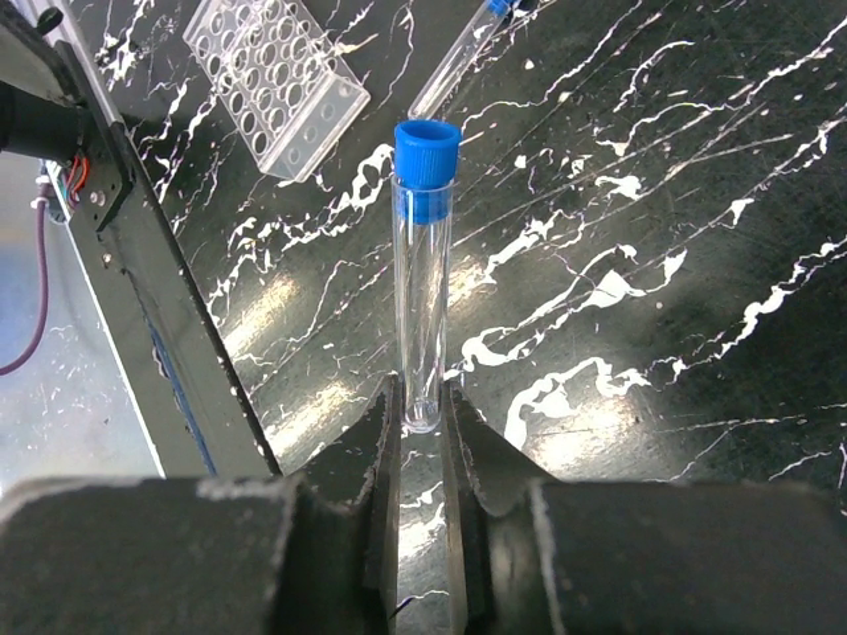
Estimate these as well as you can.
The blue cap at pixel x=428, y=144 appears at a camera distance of 9.6 centimetres.
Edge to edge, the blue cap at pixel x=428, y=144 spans 1.2 centimetres.
